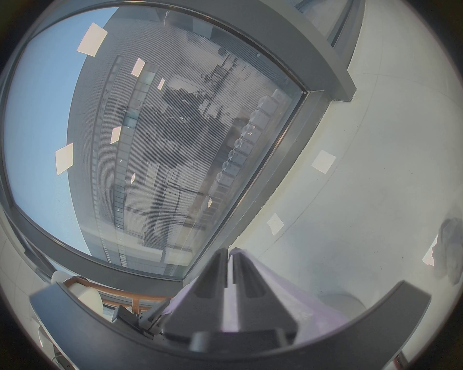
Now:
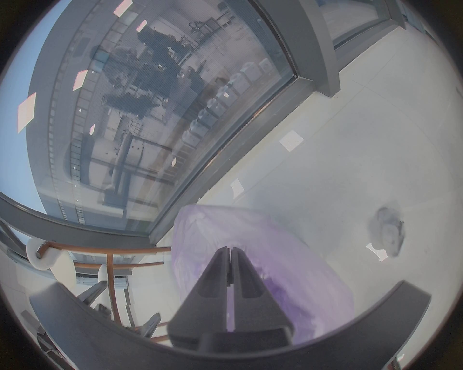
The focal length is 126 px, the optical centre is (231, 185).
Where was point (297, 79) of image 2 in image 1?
[308, 95]
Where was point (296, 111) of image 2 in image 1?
[318, 129]
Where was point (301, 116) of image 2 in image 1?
[325, 134]
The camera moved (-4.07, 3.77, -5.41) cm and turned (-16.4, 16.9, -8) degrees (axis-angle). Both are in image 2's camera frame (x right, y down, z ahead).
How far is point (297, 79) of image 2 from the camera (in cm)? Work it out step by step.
Same point in image 1: (308, 95)
Lens distortion: too large to triangulate
Depth ≈ 36.1 cm
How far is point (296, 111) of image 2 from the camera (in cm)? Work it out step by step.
Same point in image 1: (318, 129)
Lens distortion: too large to triangulate
Depth ≈ 41.9 cm
